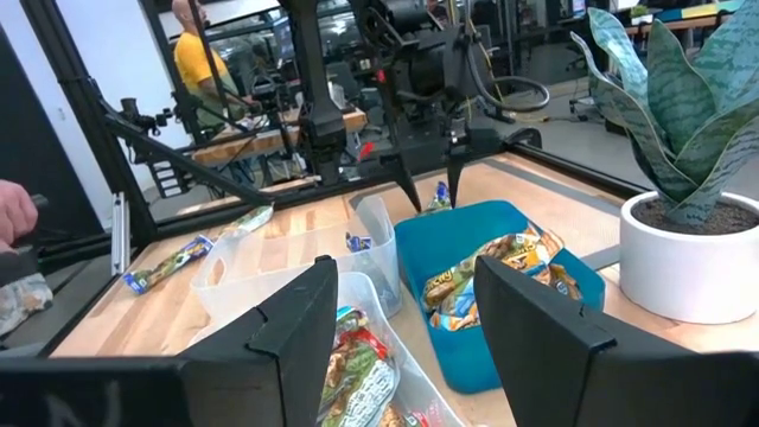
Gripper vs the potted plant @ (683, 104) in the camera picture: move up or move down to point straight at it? up
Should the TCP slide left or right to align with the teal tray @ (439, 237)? right
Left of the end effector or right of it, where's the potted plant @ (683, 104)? right
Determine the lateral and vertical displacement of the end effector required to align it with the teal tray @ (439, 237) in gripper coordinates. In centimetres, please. right by 5.5 cm; down by 11.4 cm
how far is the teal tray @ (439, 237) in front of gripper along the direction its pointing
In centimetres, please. roughly 28.4 cm
